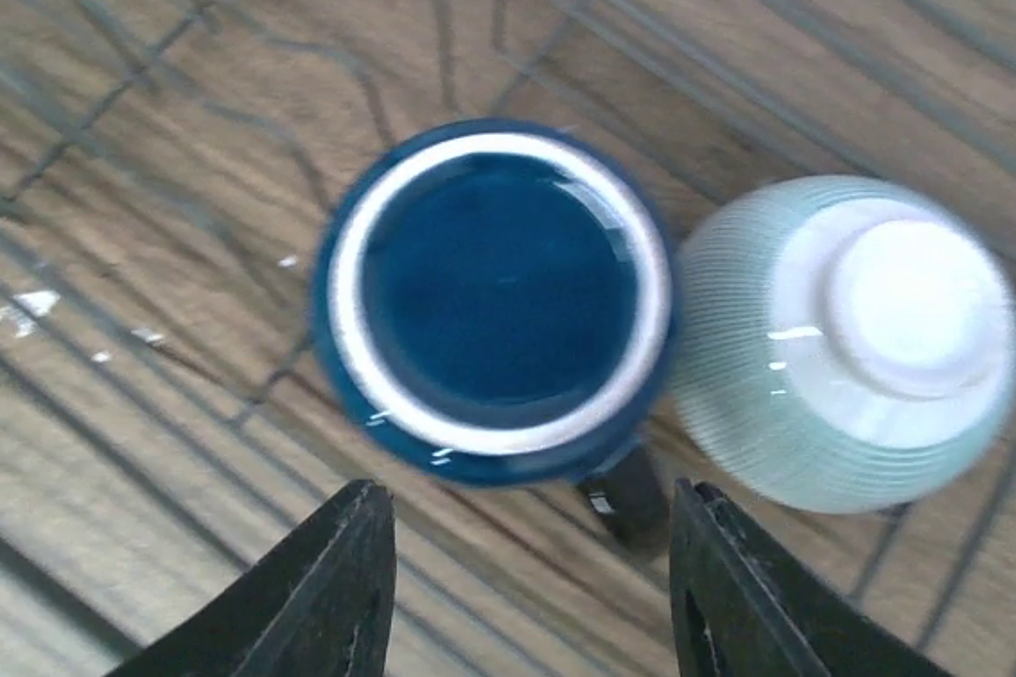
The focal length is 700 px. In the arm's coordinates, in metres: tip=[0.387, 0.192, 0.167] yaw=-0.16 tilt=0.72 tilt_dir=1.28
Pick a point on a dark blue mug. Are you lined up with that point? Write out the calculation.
Dark blue mug: at (496, 306)
Going straight down, the gripper lands at: (507, 505)
Offset right in the image ~ -0.003 m
Offset up in the image ~ 0.040 m
Image right, in the arm's axes = (cos(yaw), sin(yaw)) = (cos(-0.16), sin(-0.16)) = (0.987, -0.159)
Image up, in the arm's axes = (-sin(yaw), cos(yaw)) = (0.159, 0.987)
Move = offset right * image right + offset up * image up = -0.003 * (0.987, -0.159) + 0.040 * (0.159, 0.987) = (0.003, 0.040) m
Goal = tip + move = (0.387, 0.192) + (0.003, 0.040) = (0.390, 0.232) m
Length of the move = sqrt(0.003**2 + 0.040**2) = 0.040 m
Lined up (within 0.02 m)? 0.040 >= 0.02, so no
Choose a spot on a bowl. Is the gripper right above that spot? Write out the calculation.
Bowl: at (846, 370)
Going straight down, the gripper lands at: (507, 505)
Offset right in the image ~ 0.090 m
Offset up in the image ~ 0.031 m
Image right, in the arm's axes = (cos(yaw), sin(yaw)) = (cos(-0.16), sin(-0.16)) = (0.987, -0.159)
Image up, in the arm's axes = (-sin(yaw), cos(yaw)) = (0.159, 0.987)
Move = offset right * image right + offset up * image up = 0.090 * (0.987, -0.159) + 0.031 * (0.159, 0.987) = (0.094, 0.016) m
Goal = tip + move = (0.387, 0.192) + (0.094, 0.016) = (0.481, 0.208) m
Length of the move = sqrt(0.094**2 + 0.016**2) = 0.095 m
Lined up (within 0.02 m)? 0.095 >= 0.02, so no
